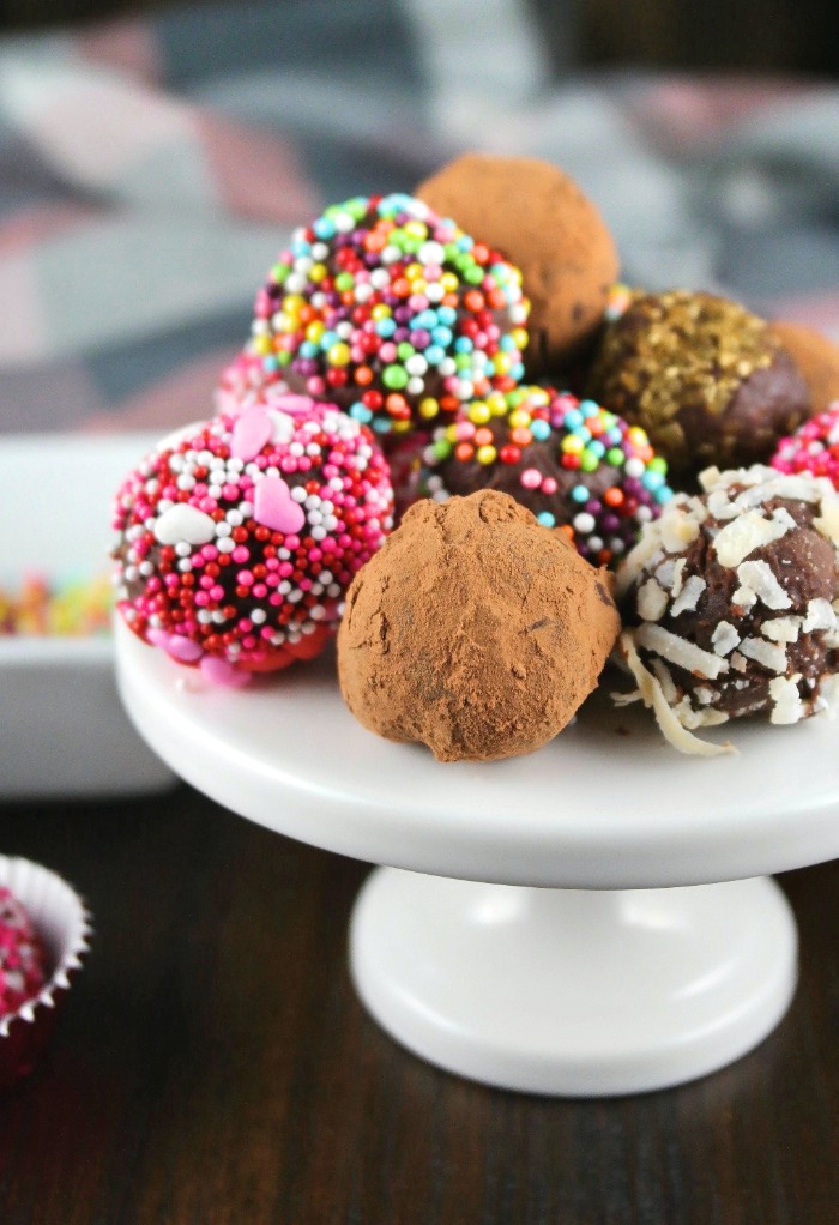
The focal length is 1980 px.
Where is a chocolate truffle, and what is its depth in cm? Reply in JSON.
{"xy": [248, 536], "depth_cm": 22.0}
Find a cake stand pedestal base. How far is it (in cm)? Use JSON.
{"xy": [574, 978], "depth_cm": 24.9}
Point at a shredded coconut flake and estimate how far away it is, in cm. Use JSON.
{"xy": [664, 708], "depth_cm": 21.3}
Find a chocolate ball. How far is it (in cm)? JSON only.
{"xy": [390, 314], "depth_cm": 23.0}
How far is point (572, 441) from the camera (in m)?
0.23
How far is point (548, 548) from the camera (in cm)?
21.2
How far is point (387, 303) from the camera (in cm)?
23.1
